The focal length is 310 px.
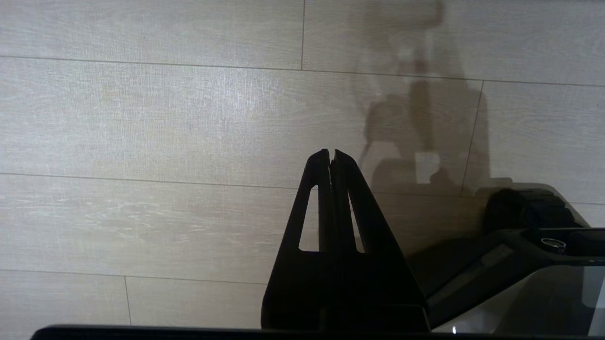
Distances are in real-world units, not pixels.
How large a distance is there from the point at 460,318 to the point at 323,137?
1.029ft

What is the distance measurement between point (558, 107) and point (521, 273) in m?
0.335

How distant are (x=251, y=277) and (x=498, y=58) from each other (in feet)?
1.844

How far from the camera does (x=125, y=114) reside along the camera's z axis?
0.508 metres

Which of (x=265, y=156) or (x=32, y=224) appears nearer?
(x=265, y=156)

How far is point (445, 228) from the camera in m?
0.552

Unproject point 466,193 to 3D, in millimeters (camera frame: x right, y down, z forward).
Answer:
(282, 39, 534)

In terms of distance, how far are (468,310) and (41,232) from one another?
2.334ft

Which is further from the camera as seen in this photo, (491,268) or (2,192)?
(2,192)

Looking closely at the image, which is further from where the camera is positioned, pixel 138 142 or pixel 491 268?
pixel 138 142

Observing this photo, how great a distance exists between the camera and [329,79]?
0.488 metres

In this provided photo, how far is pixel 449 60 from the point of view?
0.476m

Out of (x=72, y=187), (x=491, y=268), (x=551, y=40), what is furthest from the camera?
(x=72, y=187)

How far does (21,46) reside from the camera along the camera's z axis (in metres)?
0.483

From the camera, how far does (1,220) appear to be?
1.867 feet

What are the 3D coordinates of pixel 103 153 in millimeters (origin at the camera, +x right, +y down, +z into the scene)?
(-345, -31, 527)

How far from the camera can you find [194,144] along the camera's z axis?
0.518 metres

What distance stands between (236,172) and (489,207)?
0.437 metres

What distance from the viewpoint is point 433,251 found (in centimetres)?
56.5

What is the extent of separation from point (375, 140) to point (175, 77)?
0.338 meters

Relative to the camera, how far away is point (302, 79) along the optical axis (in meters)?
0.488

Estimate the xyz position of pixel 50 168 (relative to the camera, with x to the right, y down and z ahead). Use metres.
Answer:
(-0.447, -0.005, 0.538)

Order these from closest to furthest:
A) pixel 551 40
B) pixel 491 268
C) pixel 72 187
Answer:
1. pixel 491 268
2. pixel 551 40
3. pixel 72 187
